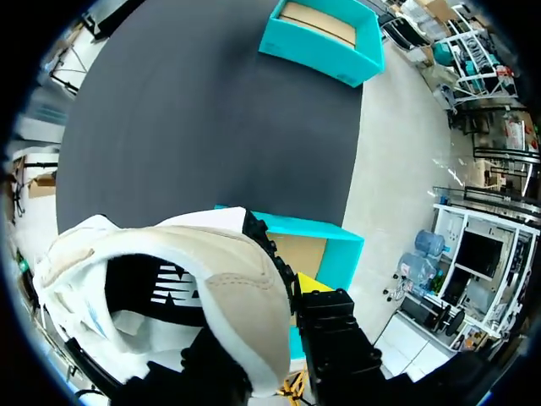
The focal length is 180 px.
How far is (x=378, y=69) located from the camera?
0.290 m

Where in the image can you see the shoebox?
(334,242)

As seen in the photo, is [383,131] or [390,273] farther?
[390,273]

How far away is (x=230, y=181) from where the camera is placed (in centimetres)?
37.8

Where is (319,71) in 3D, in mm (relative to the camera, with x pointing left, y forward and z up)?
(-105, 383, 384)

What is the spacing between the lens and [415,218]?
1694 millimetres

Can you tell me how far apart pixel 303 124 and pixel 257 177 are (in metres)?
0.171

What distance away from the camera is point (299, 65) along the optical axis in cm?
36.6

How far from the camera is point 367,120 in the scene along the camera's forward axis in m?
1.325

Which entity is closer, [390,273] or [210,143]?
[210,143]

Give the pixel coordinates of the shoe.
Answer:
(177, 288)

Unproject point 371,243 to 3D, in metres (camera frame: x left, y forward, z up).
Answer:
(-0.855, 1.535, -0.334)

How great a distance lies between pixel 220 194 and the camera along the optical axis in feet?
1.235

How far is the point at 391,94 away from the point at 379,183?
3.440ft

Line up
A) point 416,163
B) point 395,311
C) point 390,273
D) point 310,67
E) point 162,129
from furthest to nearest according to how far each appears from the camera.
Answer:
point 395,311, point 390,273, point 416,163, point 310,67, point 162,129

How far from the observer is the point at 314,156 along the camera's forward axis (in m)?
0.419

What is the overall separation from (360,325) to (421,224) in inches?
59.10

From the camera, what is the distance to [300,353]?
370 millimetres

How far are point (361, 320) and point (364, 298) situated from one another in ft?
1.290
